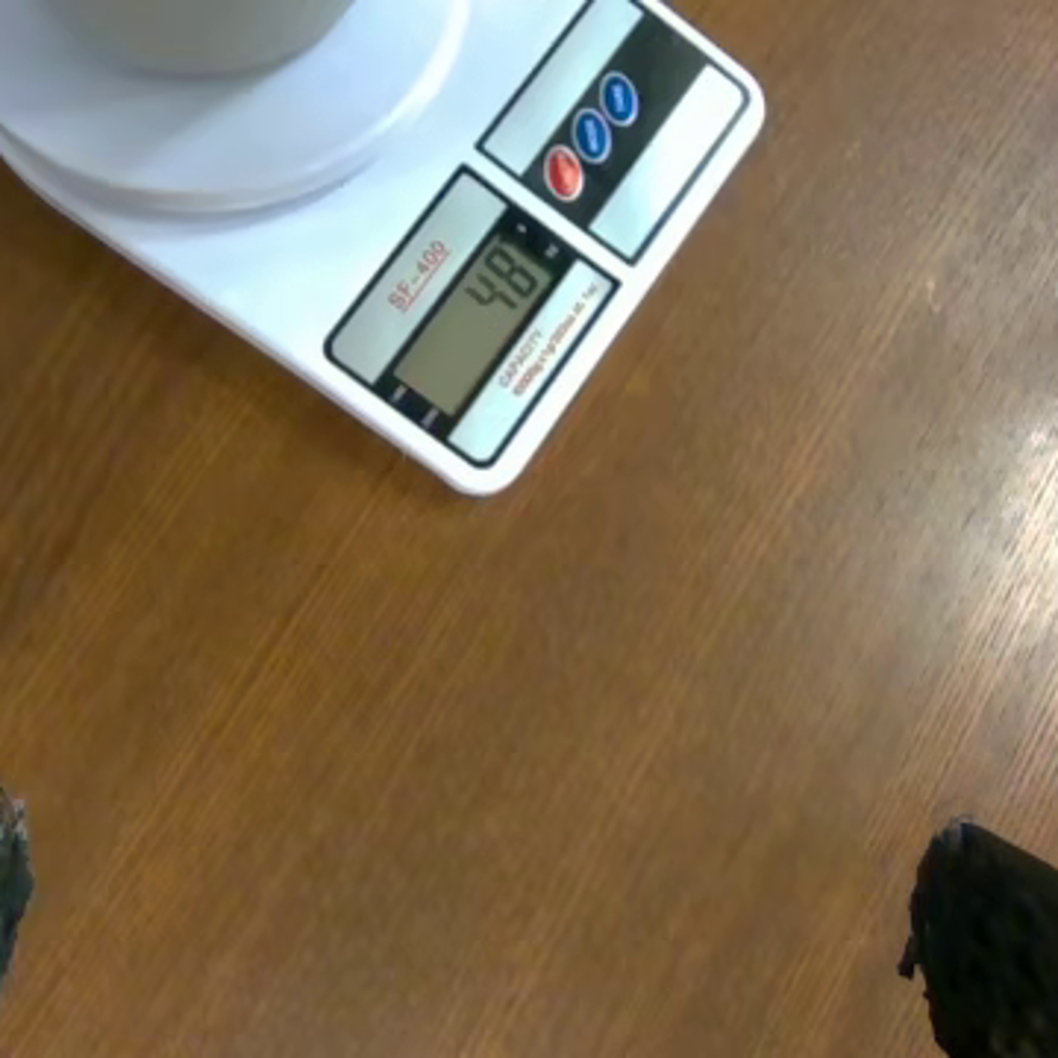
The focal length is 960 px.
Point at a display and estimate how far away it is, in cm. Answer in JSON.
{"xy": [506, 280], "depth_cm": 26.5}
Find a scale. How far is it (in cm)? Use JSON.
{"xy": [415, 201], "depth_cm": 26.3}
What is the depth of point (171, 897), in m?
0.252
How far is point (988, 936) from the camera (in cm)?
8.7
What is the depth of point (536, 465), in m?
0.277
